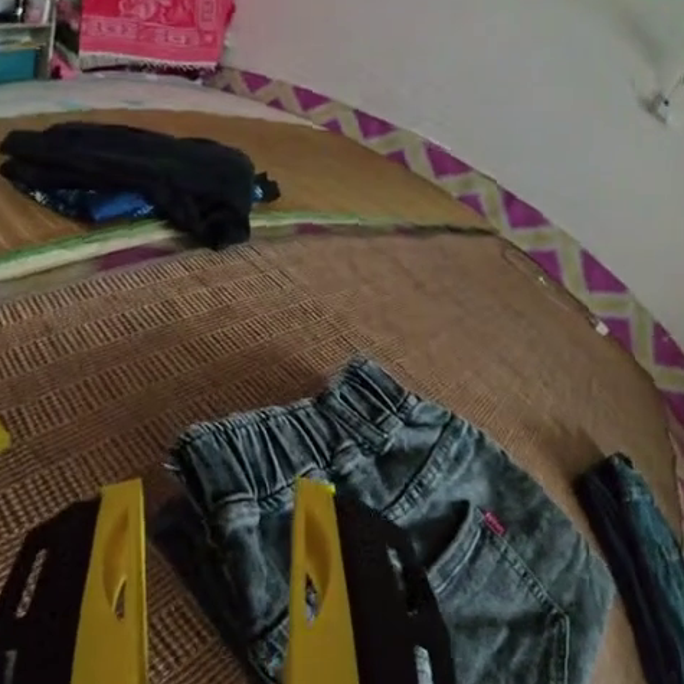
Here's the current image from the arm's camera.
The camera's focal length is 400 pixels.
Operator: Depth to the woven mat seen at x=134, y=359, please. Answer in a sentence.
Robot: The woven mat seen at x=134, y=359 sits 45.5 cm from the camera.
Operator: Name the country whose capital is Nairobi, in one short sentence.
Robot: Nairobi is the capital of Kenya.
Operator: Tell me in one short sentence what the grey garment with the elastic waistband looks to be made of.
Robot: It looks to be made of denim.
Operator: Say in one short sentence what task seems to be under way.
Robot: A gripper seems to be handling or folding clothes.
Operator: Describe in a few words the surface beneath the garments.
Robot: brown woven mats
